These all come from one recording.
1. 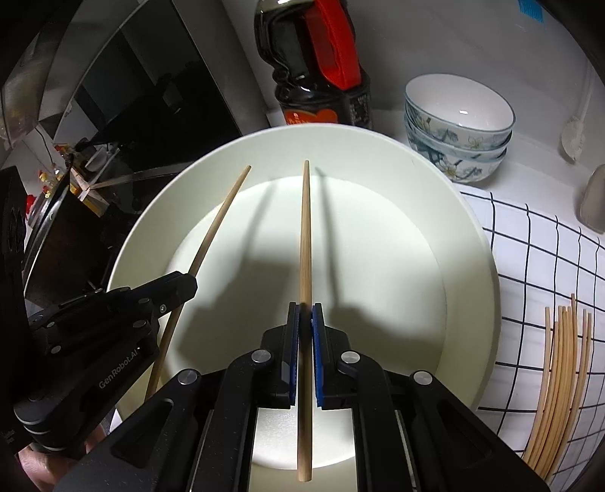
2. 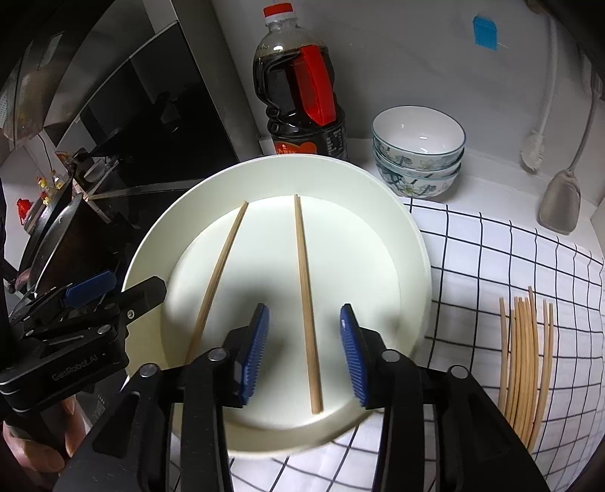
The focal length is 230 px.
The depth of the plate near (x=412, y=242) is 6.5 inches.
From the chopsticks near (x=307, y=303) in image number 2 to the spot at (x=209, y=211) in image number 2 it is 6.9 inches.
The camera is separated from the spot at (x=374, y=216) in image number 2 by 8.7 inches.
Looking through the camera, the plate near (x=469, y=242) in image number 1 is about 4.3 inches away.
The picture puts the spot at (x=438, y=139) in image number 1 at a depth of 6.2 inches.
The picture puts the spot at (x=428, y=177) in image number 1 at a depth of 5.2 inches.
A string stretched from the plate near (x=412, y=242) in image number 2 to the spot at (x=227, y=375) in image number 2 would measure 6.1 inches.
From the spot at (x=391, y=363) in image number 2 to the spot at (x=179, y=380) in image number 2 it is 3.0 inches.
